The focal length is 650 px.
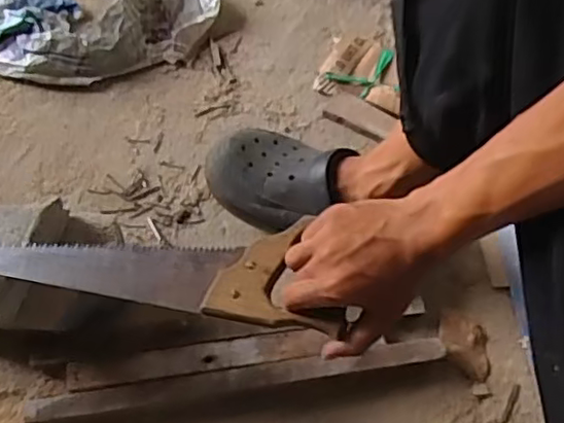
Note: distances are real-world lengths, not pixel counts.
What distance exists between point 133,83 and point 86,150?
117 mm

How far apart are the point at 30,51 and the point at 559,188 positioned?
2.321 feet

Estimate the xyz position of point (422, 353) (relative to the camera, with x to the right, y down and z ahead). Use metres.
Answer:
(0.150, 0.152, 0.698)

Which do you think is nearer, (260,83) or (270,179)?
(270,179)

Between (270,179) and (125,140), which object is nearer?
(270,179)

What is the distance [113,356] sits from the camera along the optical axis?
690mm

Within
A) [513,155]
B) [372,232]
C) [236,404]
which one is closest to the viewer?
[513,155]

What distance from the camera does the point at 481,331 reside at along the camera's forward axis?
74.2 centimetres

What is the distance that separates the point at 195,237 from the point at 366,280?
0.349m

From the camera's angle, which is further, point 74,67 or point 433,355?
point 74,67

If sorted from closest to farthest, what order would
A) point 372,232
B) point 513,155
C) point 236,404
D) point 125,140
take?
point 513,155 → point 372,232 → point 236,404 → point 125,140

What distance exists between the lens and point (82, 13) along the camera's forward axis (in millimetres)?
918

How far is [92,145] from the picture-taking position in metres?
0.836

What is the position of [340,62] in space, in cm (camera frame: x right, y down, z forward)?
(7.9, -20.2, 87.7)

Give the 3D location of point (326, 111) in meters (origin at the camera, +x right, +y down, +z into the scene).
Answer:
(0.059, -0.133, 0.862)

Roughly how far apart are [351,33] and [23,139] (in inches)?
18.46

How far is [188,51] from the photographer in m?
0.898

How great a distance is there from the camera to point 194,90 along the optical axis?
874 mm

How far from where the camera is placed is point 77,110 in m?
0.859

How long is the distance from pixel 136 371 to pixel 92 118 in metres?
0.354

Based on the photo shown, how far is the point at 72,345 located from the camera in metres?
0.689

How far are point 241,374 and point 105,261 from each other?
0.209 m

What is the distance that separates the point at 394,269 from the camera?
48.1 centimetres
